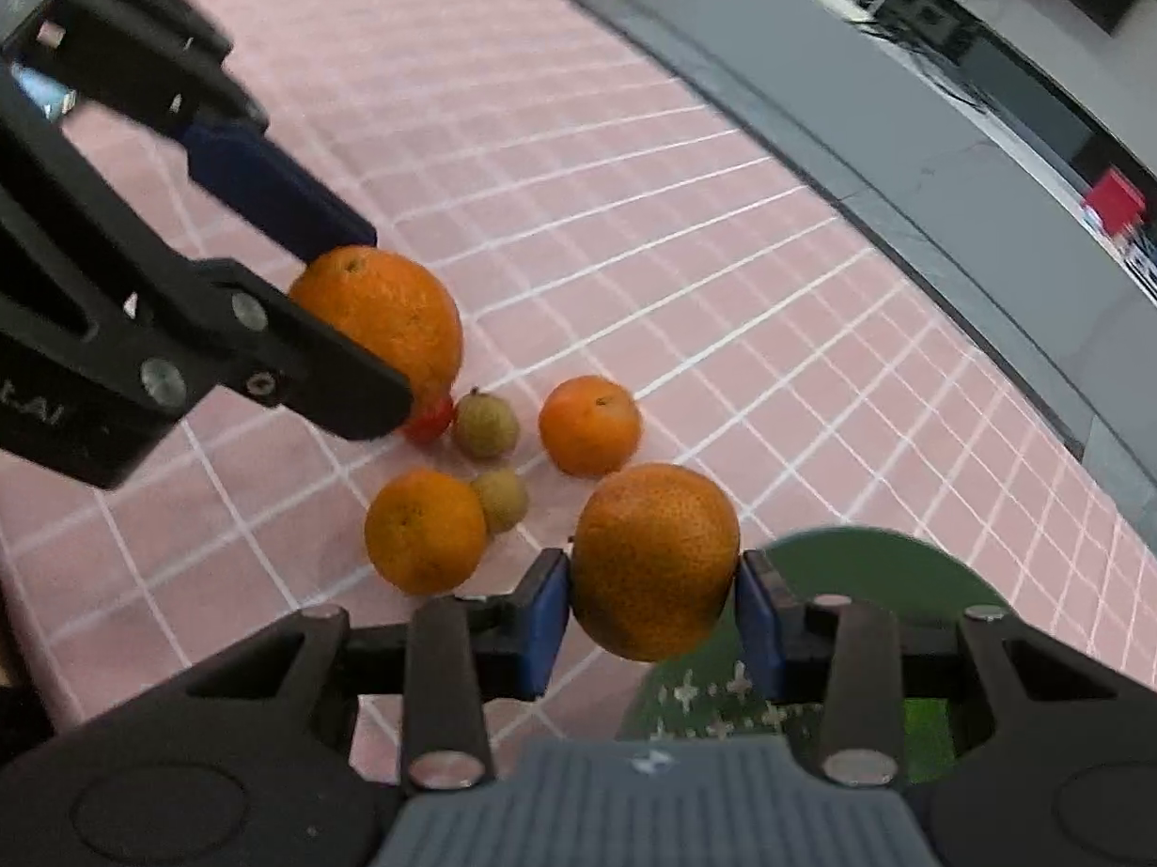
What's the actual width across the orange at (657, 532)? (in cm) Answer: Somewhere near 3.3 cm.
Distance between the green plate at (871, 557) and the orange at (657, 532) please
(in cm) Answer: It comes to 14.5 cm.
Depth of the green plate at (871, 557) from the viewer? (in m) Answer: The depth is 0.251 m.
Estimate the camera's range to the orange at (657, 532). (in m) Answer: It's about 0.135 m away.
